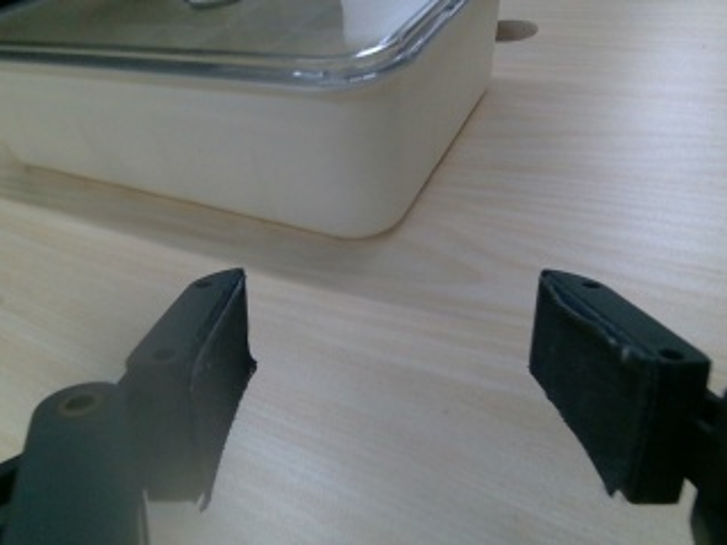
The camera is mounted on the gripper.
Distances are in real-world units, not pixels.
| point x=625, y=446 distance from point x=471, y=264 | 13.7 cm |
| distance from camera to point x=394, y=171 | 20.7 cm |
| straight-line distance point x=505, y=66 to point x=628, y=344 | 31.8 cm |
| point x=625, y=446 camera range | 7.5 cm |
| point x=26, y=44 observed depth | 22.6 cm |
